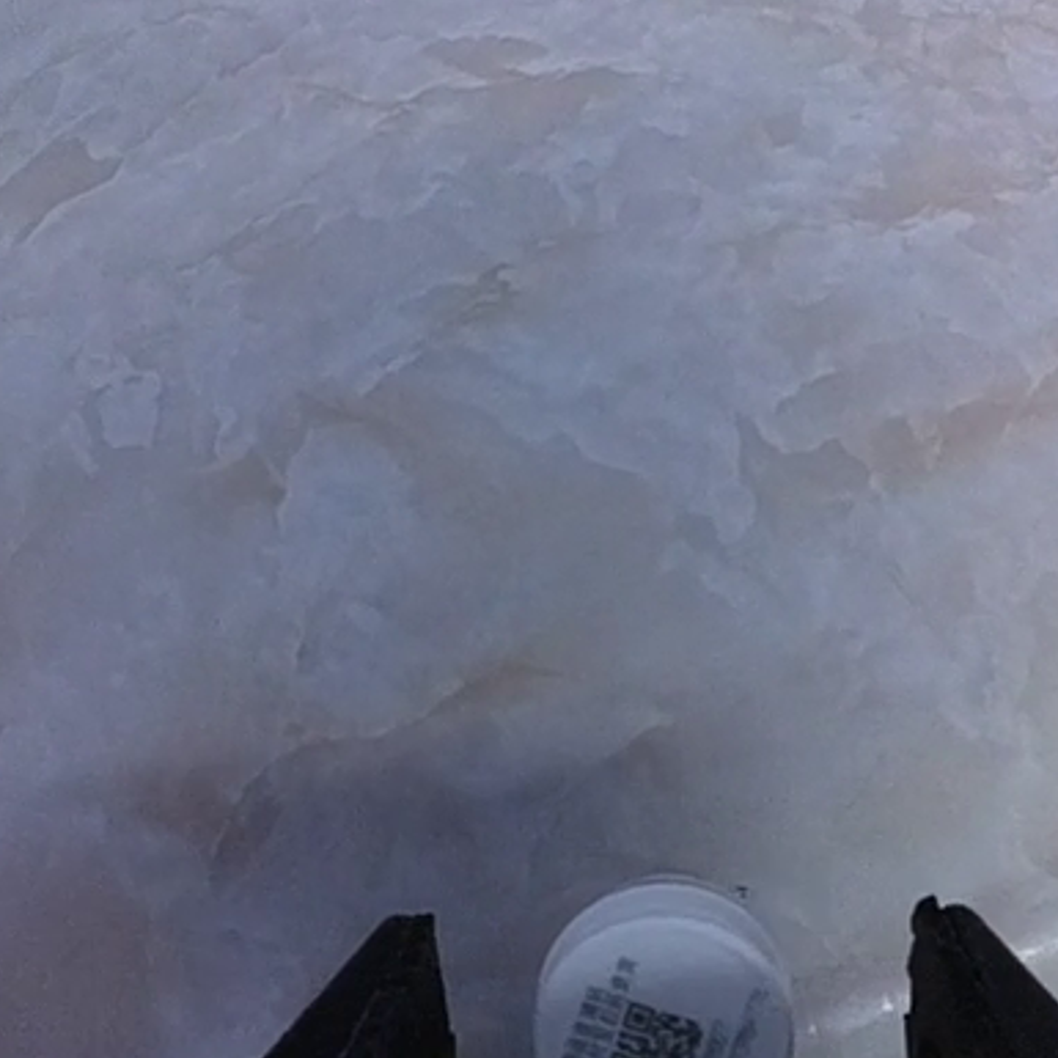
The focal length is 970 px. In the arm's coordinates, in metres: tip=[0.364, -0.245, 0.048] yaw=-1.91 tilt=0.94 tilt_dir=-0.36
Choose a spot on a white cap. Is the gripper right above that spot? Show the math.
White cap: at (666, 1037)
Where the gripper would land: (677, 957)
Error right in the image ≈ -0.001 m
Error up in the image ≈ -0.008 m
Image right, in the arm's axes = (cos(yaw), sin(yaw)) = (cos(-1.91), sin(-1.91)) = (-0.333, -0.943)
Image up, in the arm's axes = (-sin(yaw), cos(yaw)) = (0.943, -0.333)
Move = error right × image right + error up × image up = -0.001 × (-0.333, -0.943) + (-0.008) × (0.943, -0.333) = (-0.007, 0.004) m
New position = tip + move = (0.364, -0.245) + (-0.007, 0.004) = (0.357, -0.241) m
Length of the move = √((-0.007)² + 0.004²) = 0.008 m
Lined up (within 0.02 m)? 0.008 < 0.02, so yes
